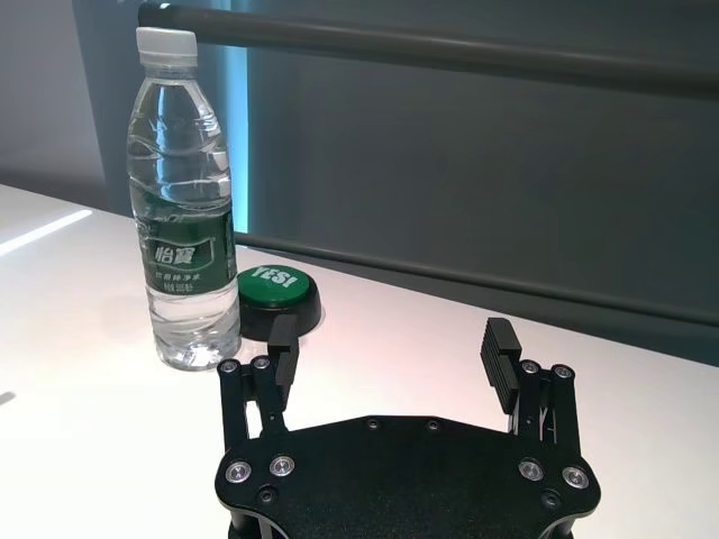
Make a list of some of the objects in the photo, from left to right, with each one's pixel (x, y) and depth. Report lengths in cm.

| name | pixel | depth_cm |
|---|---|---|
| clear plastic water bottle | [179, 171] | 26.0 |
| green push button | [274, 285] | 37.9 |

